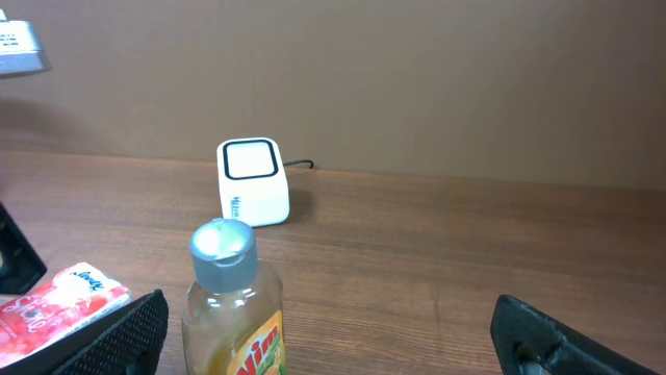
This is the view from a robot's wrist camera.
Comparing how far pixel [311, 283] and pixel [19, 50] are from the camera, the nearer is pixel [19, 50].
Seen from the camera, pixel [493, 331] lies at a depth of 0.094 metres.
Between pixel [453, 38] and pixel [171, 283], the lens is nearest to pixel [171, 283].
Of pixel [251, 57] and pixel [46, 140], the one with the larger depth is pixel [46, 140].
distance from pixel [453, 38] to pixel [251, 57] is roughly 0.322 metres
The distance from pixel [493, 331] to pixel [311, 283] is 0.286 metres.
